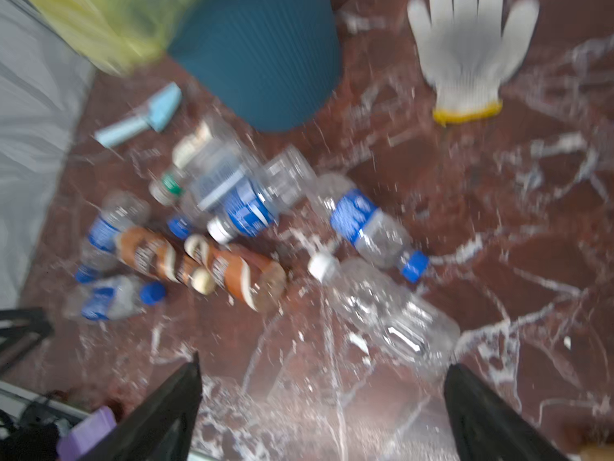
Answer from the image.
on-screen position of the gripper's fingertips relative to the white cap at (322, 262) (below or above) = below
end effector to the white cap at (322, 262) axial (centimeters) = 20
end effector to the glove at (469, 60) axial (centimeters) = 34
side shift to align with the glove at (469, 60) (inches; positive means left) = -8
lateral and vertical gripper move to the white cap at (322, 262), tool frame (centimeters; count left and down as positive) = (-1, 10)
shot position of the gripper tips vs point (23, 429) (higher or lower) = higher
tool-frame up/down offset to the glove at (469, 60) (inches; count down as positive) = -4
